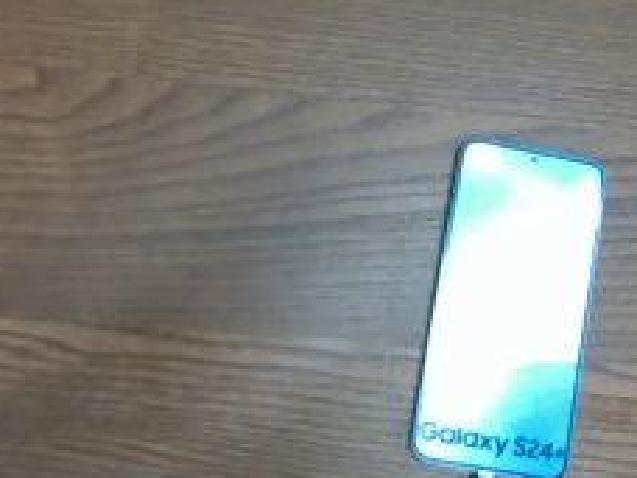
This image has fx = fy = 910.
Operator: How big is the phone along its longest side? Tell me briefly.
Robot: I'd guess 156 mm.
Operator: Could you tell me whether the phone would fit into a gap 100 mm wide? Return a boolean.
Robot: True
